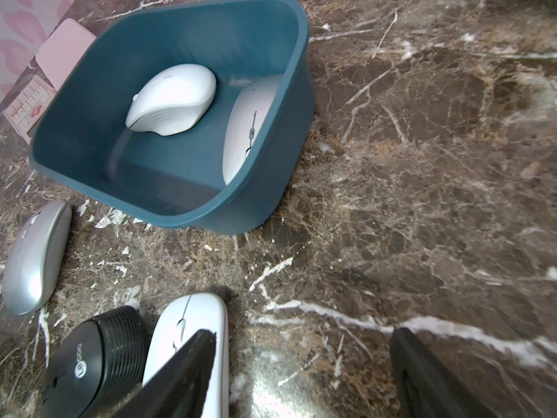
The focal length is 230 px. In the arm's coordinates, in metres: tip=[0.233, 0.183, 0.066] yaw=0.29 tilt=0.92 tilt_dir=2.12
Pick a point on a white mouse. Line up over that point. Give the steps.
White mouse: at (170, 103)
Spot straight below the gripper: (328, 336)
Offset right in the image: about -0.139 m
Offset up in the image: about 0.184 m
Image right, in the arm's axes = (cos(yaw), sin(yaw)) = (cos(0.29), sin(0.29)) = (0.958, 0.286)
Image up, in the arm's axes = (-sin(yaw), cos(yaw)) = (-0.286, 0.958)
Move = offset right * image right + offset up * image up = -0.139 * (0.958, 0.286) + 0.184 * (-0.286, 0.958) = (-0.186, 0.137) m
Target = tip + move = (0.233, 0.183) + (-0.186, 0.137) = (0.047, 0.320) m
Length of the move = sqrt((-0.186)^2 + 0.137^2) = 0.231 m
Lined up to begin with (within 0.02 m)? 0.231 >= 0.02, so no
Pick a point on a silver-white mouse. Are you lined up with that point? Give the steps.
Silver-white mouse: at (38, 250)
Spot straight below the gripper: (328, 336)
Offset right in the image: about -0.276 m
Offset up in the image: about 0.062 m
Image right, in the arm's axes = (cos(yaw), sin(yaw)) = (cos(0.29), sin(0.29)) = (0.958, 0.286)
Image up, in the arm's axes = (-sin(yaw), cos(yaw)) = (-0.286, 0.958)
Move = offset right * image right + offset up * image up = -0.276 * (0.958, 0.286) + 0.062 * (-0.286, 0.958) = (-0.282, -0.020) m
Target = tip + move = (0.233, 0.183) + (-0.282, -0.020) = (-0.049, 0.163) m
Length of the move = sqrt((-0.282)^2 + (-0.020)^2) = 0.283 m
Lined up (within 0.02 m)? 0.283 >= 0.02, so no
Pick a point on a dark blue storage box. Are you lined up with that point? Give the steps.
Dark blue storage box: at (246, 38)
Spot straight below the gripper: (328, 336)
Offset right in the image: about -0.049 m
Offset up in the image: about 0.209 m
Image right, in the arm's axes = (cos(yaw), sin(yaw)) = (cos(0.29), sin(0.29)) = (0.958, 0.286)
Image up, in the arm's axes = (-sin(yaw), cos(yaw)) = (-0.286, 0.958)
Move = offset right * image right + offset up * image up = -0.049 * (0.958, 0.286) + 0.209 * (-0.286, 0.958) = (-0.107, 0.186) m
Target = tip + move = (0.233, 0.183) + (-0.107, 0.186) = (0.126, 0.369) m
Length of the move = sqrt((-0.107)^2 + 0.186^2) = 0.215 m
Lined up (within 0.02 m)? 0.215 >= 0.02, so no
